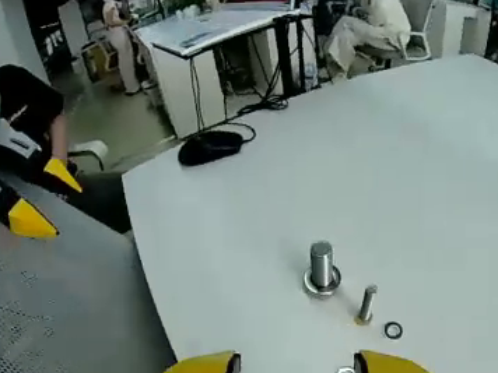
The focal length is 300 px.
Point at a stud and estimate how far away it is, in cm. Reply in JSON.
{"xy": [322, 268], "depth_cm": 25.9}
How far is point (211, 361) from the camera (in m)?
0.095
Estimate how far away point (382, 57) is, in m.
1.972
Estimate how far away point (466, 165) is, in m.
0.398
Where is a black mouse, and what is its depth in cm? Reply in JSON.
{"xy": [214, 144], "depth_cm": 46.5}
